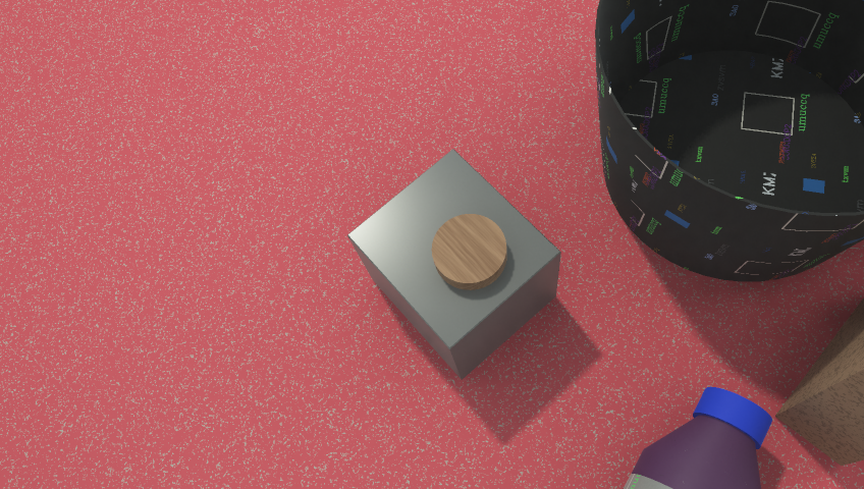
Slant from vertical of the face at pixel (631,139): 5 degrees
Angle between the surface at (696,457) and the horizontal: 35 degrees
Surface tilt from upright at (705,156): 90 degrees
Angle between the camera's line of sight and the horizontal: 67 degrees
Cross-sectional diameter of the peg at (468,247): 3.3 cm
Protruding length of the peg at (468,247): 0.9 cm
